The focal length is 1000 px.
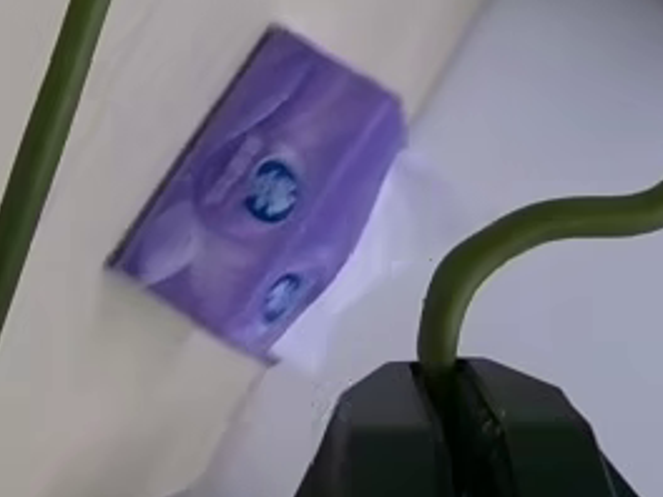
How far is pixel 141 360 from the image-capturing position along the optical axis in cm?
47.7

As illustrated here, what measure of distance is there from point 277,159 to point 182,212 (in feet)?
0.14

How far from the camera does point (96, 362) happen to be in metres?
0.43

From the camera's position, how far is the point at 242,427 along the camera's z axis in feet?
2.34

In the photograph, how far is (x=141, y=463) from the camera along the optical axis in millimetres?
575

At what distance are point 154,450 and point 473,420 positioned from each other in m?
0.53

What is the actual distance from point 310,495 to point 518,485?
16 millimetres

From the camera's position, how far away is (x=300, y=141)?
380 millimetres

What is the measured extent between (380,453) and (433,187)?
362 millimetres

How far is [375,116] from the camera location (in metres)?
0.38

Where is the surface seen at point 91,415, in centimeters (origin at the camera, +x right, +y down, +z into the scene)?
(-11.1, 7.8, 45.9)

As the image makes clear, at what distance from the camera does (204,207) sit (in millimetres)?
379

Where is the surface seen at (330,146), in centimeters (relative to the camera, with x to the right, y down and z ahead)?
(0.0, -3.8, 37.9)

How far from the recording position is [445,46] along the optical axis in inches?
25.49

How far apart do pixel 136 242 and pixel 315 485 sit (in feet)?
1.03

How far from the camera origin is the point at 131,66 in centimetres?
32.1

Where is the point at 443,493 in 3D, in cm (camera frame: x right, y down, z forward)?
(0.8, 1.8, 7.1)
